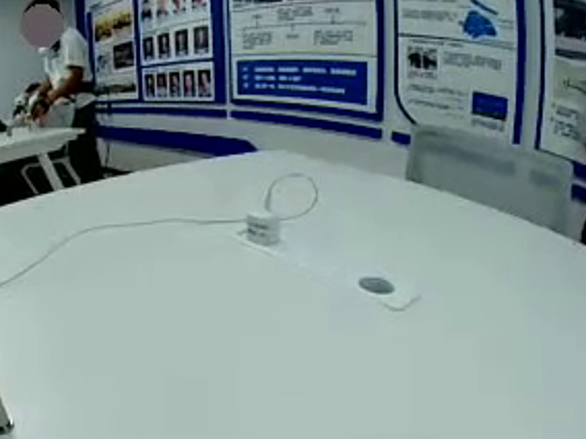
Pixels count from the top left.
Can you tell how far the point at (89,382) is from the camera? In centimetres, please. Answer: 28.1
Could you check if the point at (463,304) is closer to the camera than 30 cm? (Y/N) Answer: N.
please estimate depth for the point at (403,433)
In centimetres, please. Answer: 26.5
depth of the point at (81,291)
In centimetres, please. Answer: 41.6
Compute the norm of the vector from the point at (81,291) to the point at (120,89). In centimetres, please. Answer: 410.8
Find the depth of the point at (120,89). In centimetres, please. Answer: 400.1
